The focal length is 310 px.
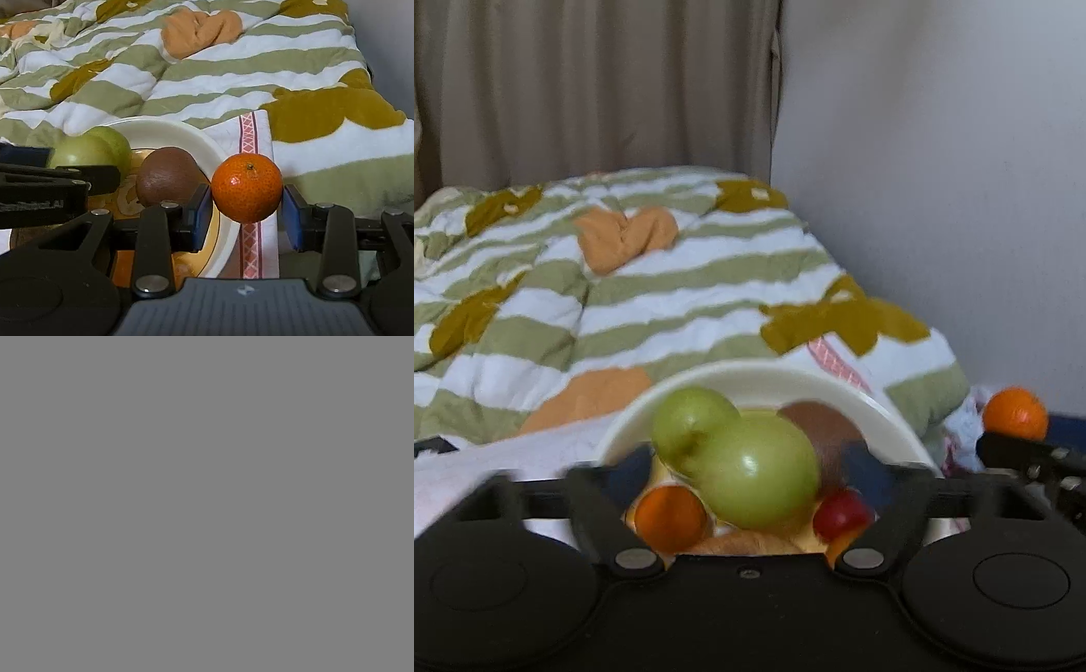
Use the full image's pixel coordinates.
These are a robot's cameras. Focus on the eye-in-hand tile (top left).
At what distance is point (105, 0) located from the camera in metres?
1.059

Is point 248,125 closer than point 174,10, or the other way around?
point 248,125

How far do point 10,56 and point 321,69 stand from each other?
950mm

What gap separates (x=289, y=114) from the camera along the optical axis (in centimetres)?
46.7

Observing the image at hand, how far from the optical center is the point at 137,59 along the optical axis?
702 millimetres

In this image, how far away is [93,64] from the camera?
78.2 centimetres

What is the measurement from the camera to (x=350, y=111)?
1.359 feet

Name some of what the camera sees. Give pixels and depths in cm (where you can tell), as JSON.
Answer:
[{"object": "cream plate", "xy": [197, 134], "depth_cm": 27.9}, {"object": "brown kiwi", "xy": [166, 173], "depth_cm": 24.6}, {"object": "red patterned band", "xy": [250, 126]}]

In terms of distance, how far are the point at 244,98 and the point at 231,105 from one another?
1.14 inches

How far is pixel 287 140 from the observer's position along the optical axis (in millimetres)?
438

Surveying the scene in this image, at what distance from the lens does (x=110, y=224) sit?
0.095 meters

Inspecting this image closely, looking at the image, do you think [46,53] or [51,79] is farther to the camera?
[46,53]

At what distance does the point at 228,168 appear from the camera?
0.137 meters

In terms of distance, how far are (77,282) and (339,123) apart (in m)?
0.415

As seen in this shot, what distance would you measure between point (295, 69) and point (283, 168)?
1.053ft

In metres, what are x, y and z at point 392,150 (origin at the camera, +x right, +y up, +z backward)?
(0.246, 0.016, -0.374)

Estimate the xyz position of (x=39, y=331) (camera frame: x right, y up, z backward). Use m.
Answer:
(-0.030, -0.030, -0.046)

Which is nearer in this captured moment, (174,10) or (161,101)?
(161,101)
